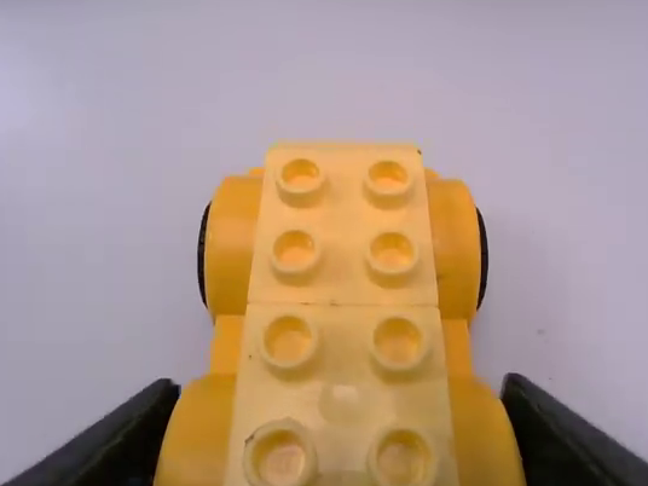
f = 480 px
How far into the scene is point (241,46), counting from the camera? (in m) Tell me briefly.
The distance between the lens and point (241,46) is 0.182m.
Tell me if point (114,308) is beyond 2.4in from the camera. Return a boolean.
true
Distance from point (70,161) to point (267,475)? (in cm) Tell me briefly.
The straight-line distance between point (267,475) and point (70,161) is 12.8cm.
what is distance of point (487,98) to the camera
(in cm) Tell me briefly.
Measured from the camera, point (487,98) is 16.4cm away.
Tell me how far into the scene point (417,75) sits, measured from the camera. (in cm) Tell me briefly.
Point (417,75) lies at roughly 17.1cm from the camera.
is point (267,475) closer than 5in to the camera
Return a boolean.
true
